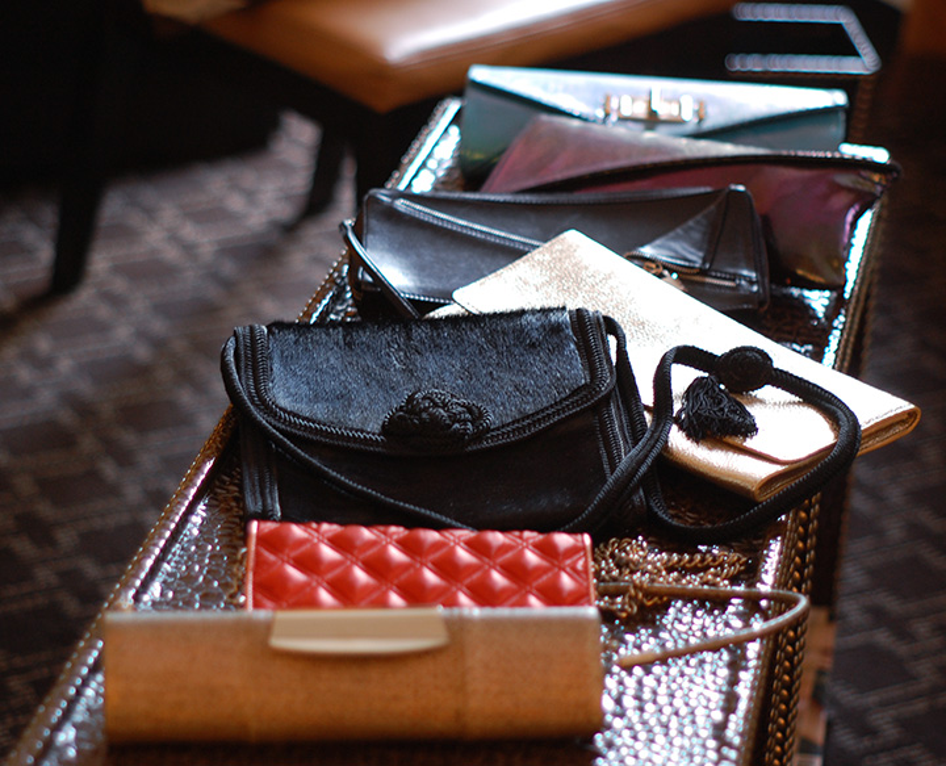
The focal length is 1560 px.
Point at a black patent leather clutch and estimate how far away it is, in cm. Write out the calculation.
Position in the image: (517, 226)
Edges: (351, 242), (761, 238)
Size in pixels = sqrt((761 - 351)^2 + (242 - 238)^2) = 410 px
Real size: about 26.7 cm
Distance from the camera = focal length * real size / size in pixels = 1560 * 26.7 / 410 = 101.6 cm
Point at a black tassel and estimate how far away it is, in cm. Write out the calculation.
Position in the image: (719, 400)
Edges: (689, 436), (762, 351)
Size in pixels = sqrt((762 - 689)^2 + (436 - 351)^2) = 112 px
Real size: about 6.2 cm
Distance from the camera = focal length * real size / size in pixels = 1560 * 6.2 / 112 = 86.4 cm
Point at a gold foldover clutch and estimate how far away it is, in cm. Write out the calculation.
Position in the image: (351, 673)
Edges: (107, 677), (599, 669)
Size in pixels = sqrt((599 - 107)^2 + (677 - 669)^2) = 492 px
Real size: about 22.0 cm
Distance from the camera = focal length * real size / size in pixels = 1560 * 22.0 / 492 = 69.8 cm
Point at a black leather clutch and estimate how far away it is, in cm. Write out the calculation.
Position in the image: (439, 423)
Edges: (238, 415), (664, 435)
Size in pixels = sqrt((664 - 238)^2 + (435 - 415)^2) = 426 px
Real size: about 22.8 cm
Distance from the camera = focal length * real size / size in pixels = 1560 * 22.8 / 426 = 83.5 cm
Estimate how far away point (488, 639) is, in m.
0.701
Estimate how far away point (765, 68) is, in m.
1.628
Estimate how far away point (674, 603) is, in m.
0.792
